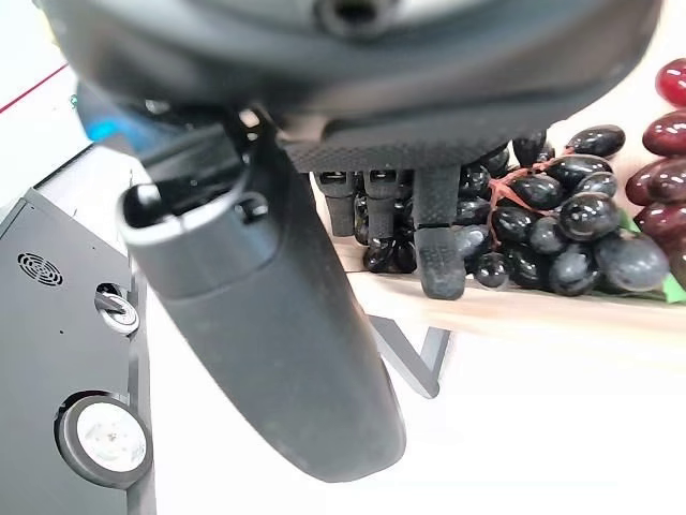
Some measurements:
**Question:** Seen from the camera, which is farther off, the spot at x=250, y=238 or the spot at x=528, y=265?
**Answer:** the spot at x=528, y=265

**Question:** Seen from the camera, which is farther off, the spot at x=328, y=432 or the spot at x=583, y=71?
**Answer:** the spot at x=328, y=432

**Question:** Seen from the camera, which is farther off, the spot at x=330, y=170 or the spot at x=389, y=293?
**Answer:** the spot at x=389, y=293

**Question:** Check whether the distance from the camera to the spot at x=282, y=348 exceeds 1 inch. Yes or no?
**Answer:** yes

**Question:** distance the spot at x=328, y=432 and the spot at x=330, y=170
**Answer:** 2.6 inches

